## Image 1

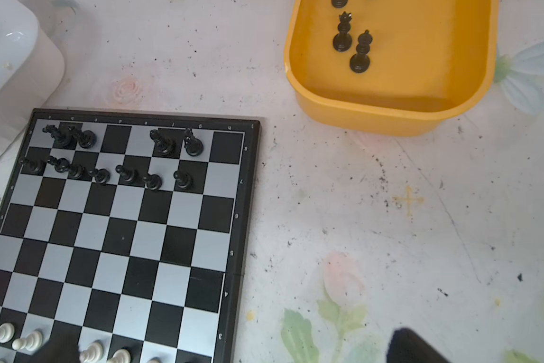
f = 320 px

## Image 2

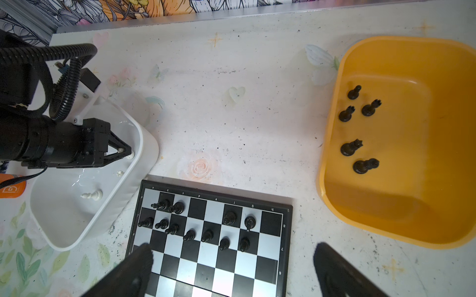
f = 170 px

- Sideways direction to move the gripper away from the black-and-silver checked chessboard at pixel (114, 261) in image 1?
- right
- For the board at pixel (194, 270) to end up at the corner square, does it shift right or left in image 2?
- right
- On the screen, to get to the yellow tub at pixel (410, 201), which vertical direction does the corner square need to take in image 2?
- up
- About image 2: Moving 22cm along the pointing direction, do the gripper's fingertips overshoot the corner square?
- yep
